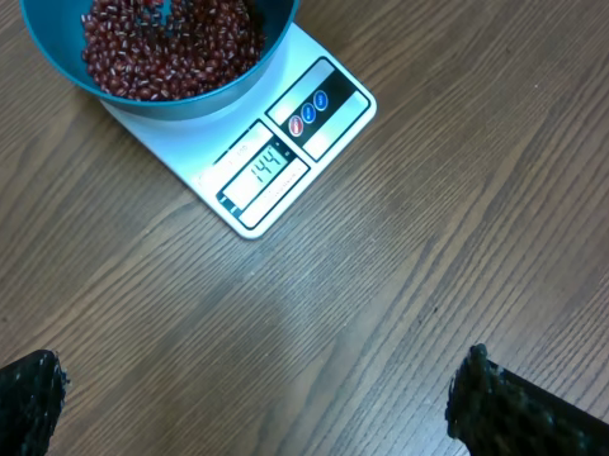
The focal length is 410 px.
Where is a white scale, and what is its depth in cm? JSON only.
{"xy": [250, 152], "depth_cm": 31.2}
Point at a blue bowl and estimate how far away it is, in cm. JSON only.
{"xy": [61, 31], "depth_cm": 26.6}
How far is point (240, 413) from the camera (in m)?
0.303
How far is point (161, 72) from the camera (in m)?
0.278
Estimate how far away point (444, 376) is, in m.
0.311
